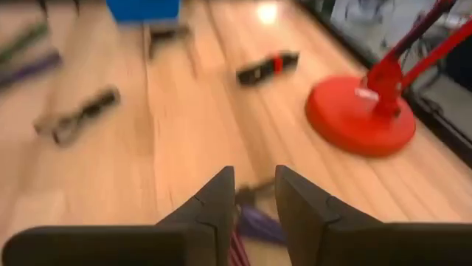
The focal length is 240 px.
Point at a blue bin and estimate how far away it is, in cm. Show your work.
Location: (138, 11)
Edges: (110, 11), (178, 11)
Span in the image = 178 − 110 = 68 px
Real span ≈ 13.0 cm
Depth = focal length × real span ÷ span in the image = 240 × 13.0 ÷ 68 = 45.9 cm
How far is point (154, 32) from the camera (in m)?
0.449
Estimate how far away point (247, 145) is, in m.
0.305
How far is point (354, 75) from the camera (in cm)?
42.7
